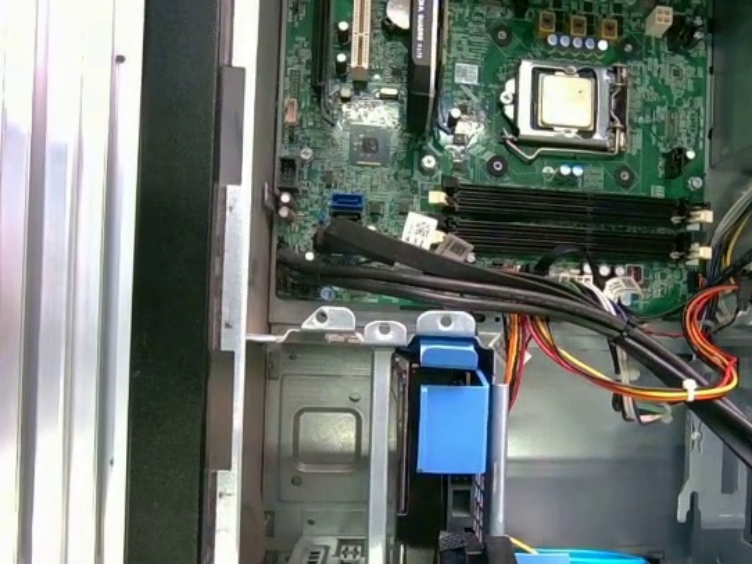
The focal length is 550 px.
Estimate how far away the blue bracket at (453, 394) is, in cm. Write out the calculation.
Actual span ≈ 3.9 cm
Endpoints: (452, 473), (455, 339)
Span in the image = sqrt((455 - 452)^2 + (473 - 339)^2) = 134 px
Distance = focal length * actual span / span in the image = 550 * 3.9 / 134 = 16.0 cm
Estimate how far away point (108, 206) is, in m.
0.301
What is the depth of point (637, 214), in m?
0.310
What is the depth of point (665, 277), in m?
0.319
